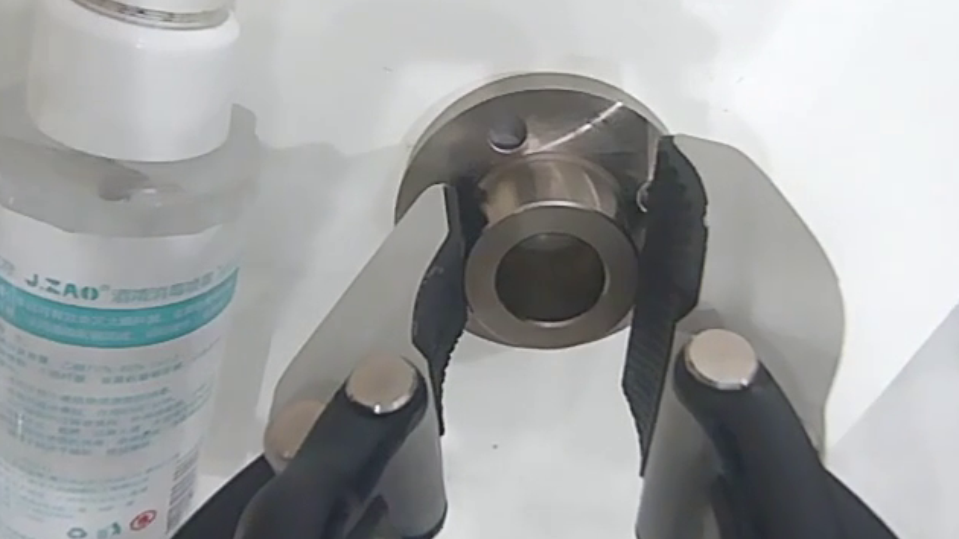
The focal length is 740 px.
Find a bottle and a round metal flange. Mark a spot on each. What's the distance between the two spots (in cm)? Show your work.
Bottle: pixel (117, 166), depth ≈ 10.4 cm
Round metal flange: pixel (550, 156), depth ≈ 12.4 cm
Offset in the image plane ≈ 6.2 cm
Depth offset = 12.4 − 10.4 = 2.0 cm
Distance = √(offset in the image plane² + depth offset²) = √(6.2² + 2.0²) = 6.5 cm
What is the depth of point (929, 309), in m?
0.160
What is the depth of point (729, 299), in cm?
8.7
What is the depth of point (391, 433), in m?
0.077
